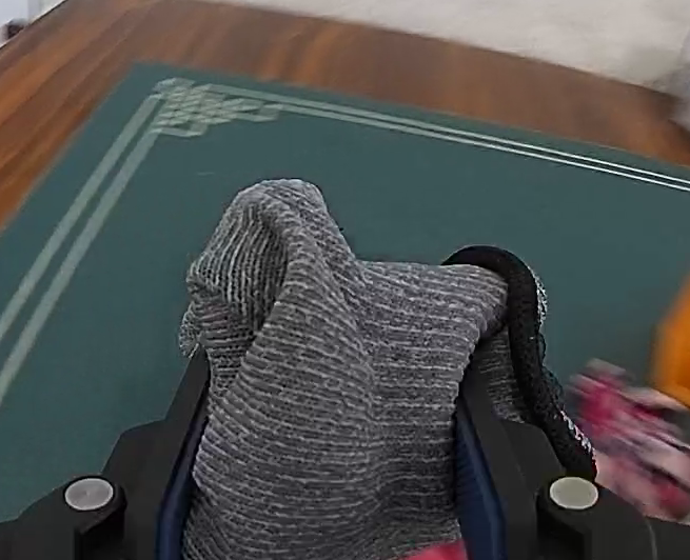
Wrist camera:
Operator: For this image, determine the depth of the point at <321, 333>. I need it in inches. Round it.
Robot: About 4 in.
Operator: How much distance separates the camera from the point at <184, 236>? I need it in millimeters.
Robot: Estimated at 329 mm.
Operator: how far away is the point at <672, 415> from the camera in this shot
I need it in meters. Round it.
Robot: Looks like 0.24 m.
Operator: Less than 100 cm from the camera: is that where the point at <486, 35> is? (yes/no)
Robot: yes
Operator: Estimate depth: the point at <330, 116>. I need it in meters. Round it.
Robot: It's 0.45 m away.
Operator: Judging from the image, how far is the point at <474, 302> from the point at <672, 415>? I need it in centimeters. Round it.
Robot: About 18 cm.
